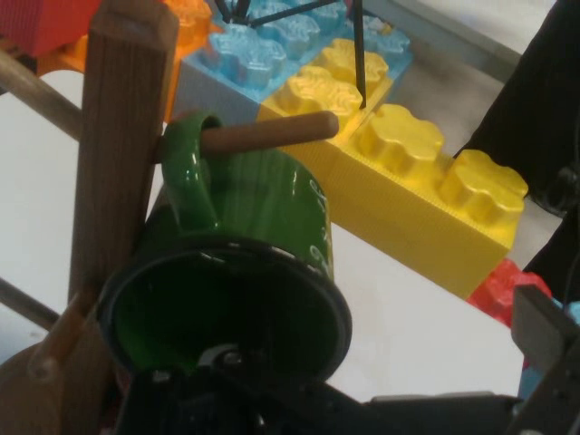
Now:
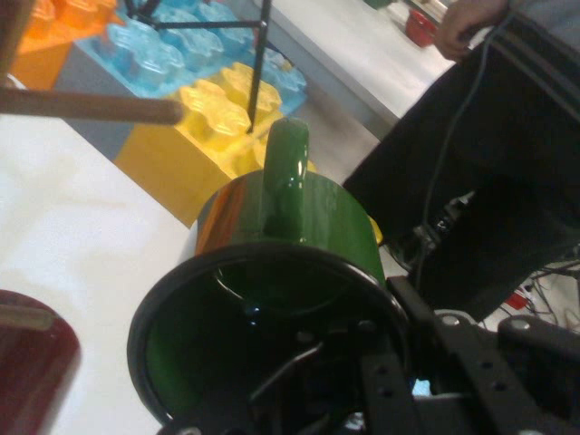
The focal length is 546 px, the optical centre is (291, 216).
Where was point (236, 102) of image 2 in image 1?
[344, 80]
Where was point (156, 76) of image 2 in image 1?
[263, 74]
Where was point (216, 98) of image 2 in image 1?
[323, 81]
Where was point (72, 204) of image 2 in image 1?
hidden
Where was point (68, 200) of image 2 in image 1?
hidden
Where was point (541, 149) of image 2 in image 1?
out of view
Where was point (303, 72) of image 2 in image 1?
[404, 30]
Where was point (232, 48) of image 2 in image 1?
[328, 25]
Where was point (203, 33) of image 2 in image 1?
[297, 18]
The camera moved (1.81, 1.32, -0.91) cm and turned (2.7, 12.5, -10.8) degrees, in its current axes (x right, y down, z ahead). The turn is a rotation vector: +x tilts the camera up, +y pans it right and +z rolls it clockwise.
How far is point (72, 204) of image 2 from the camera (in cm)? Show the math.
In image 1: hidden, so can't triangulate
Depth ≈ 50.6 cm
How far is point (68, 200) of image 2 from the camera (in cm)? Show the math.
In image 1: hidden, so can't triangulate
Depth ≈ 50.7 cm
